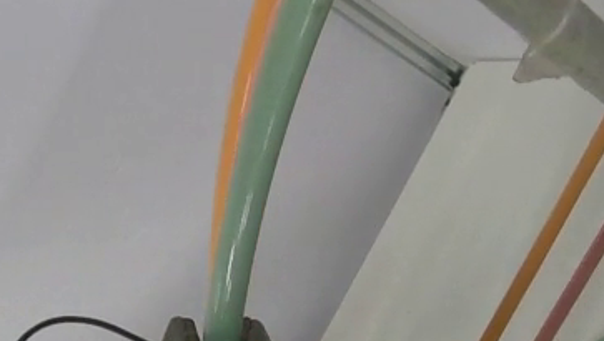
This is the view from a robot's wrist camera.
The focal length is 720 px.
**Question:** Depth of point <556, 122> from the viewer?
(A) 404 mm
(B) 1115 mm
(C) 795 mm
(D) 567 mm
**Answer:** C

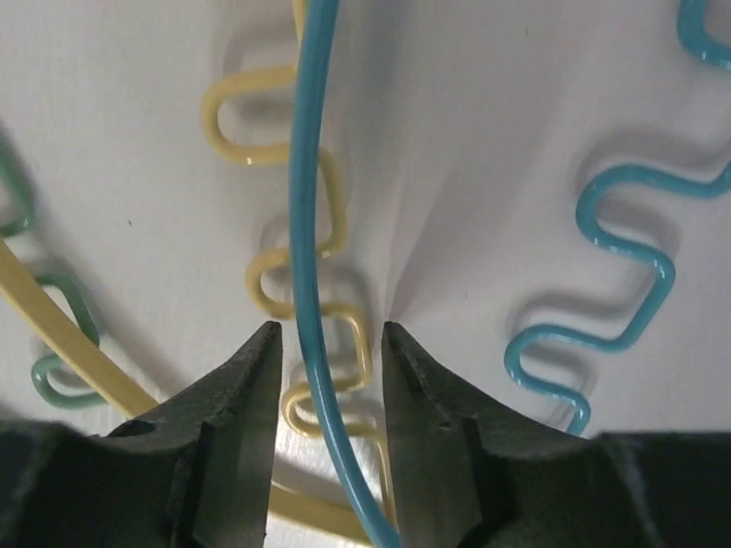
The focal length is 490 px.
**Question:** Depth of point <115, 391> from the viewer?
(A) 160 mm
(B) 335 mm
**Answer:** A

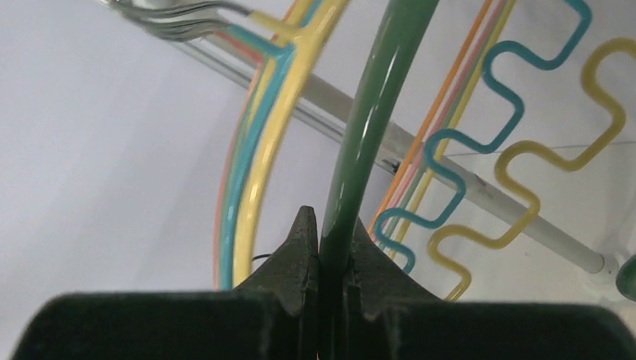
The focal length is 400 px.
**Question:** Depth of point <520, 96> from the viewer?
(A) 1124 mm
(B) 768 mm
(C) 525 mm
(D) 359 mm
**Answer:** C

